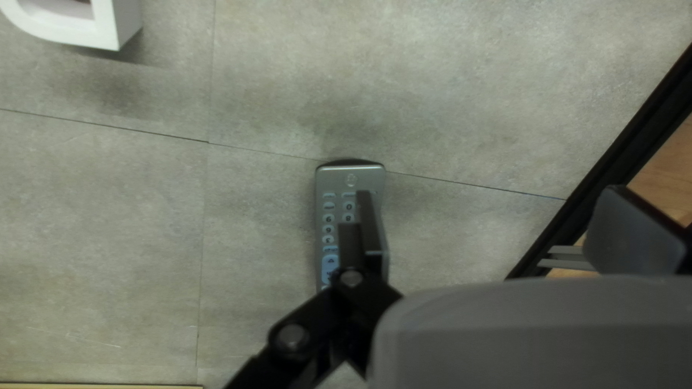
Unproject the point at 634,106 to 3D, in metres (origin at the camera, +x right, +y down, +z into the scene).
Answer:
(0.212, -0.066, 0.282)

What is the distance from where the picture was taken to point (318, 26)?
0.737 feet

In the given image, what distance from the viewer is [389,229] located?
34.0 cm

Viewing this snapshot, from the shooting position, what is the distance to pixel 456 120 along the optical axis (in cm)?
27.5

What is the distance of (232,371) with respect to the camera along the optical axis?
1.577 feet

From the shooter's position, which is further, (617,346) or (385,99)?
(385,99)

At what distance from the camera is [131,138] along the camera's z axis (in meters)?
0.259

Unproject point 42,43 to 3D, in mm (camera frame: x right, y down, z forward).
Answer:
(-168, -86, 216)

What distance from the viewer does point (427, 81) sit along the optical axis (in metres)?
0.254

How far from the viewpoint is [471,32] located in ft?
0.773

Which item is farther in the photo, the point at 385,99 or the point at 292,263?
the point at 292,263

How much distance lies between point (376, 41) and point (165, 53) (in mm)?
124

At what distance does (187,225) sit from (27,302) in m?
0.190

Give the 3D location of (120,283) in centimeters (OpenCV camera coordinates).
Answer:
(-20.5, 7.9, 35.5)

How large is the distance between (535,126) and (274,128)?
18.9 cm

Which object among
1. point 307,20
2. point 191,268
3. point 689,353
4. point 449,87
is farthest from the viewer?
point 191,268

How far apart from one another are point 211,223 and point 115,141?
0.093 m

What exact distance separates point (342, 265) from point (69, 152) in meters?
0.243

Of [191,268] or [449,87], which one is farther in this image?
[191,268]

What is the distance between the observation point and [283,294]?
0.386 meters

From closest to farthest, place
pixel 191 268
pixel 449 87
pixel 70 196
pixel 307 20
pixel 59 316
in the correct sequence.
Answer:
1. pixel 307 20
2. pixel 449 87
3. pixel 70 196
4. pixel 191 268
5. pixel 59 316

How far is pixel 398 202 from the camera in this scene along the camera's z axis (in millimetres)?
321

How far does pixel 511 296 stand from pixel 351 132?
20.7cm
